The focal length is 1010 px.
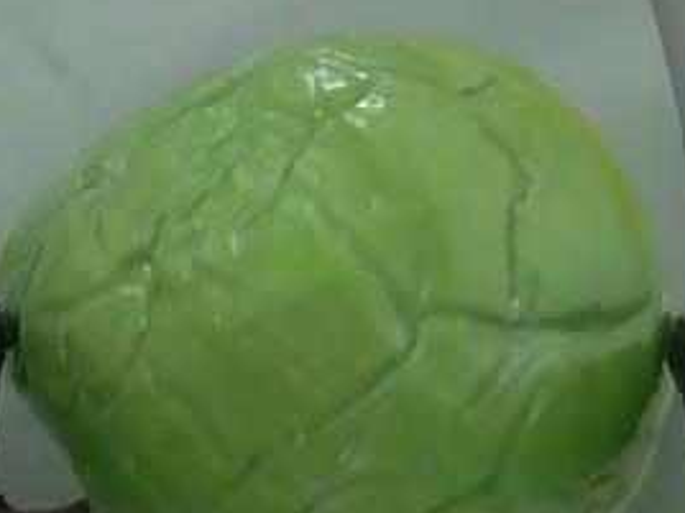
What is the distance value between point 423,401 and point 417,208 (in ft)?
0.053

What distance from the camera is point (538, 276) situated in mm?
87

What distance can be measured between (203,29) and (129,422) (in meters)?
0.098

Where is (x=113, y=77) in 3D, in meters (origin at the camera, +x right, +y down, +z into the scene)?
(-0.038, -0.030, 0.164)

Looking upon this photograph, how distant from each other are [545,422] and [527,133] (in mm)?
26

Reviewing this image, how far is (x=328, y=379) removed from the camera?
8.1cm

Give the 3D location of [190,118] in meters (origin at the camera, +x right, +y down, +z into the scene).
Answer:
(-0.014, -0.013, 0.093)

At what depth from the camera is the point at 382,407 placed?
0.268 ft

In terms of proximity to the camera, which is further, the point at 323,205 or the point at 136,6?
the point at 136,6

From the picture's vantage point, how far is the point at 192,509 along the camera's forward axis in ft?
0.273

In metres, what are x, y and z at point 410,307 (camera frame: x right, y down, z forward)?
(0.005, 0.004, 0.083)

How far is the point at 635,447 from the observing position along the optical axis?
9.5 cm

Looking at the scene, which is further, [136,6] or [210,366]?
[136,6]

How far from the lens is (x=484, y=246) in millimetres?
86

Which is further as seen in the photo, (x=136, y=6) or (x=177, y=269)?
(x=136, y=6)

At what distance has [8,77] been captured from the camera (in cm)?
16.5

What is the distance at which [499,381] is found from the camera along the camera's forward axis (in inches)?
3.30

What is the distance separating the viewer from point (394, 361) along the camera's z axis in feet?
0.268

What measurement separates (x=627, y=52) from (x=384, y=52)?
0.284 feet

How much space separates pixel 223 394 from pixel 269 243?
0.013 meters
